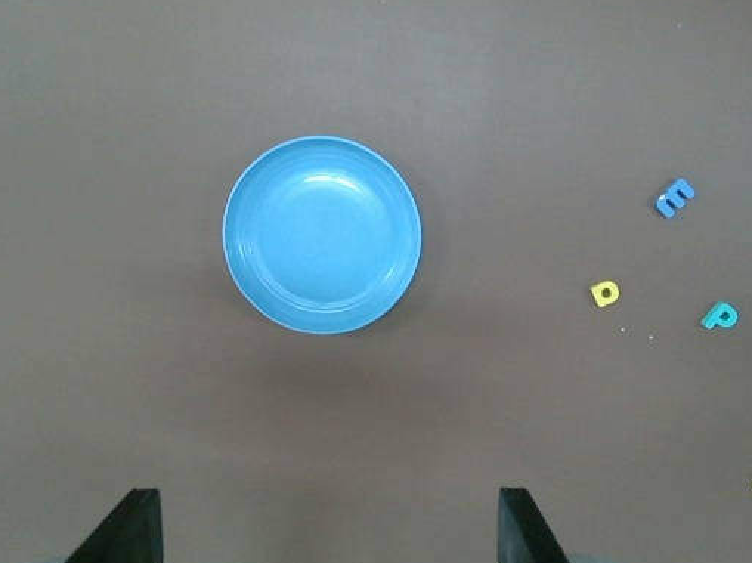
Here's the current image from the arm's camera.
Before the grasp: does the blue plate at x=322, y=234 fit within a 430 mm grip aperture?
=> Yes
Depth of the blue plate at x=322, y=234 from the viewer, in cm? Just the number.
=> 58.4
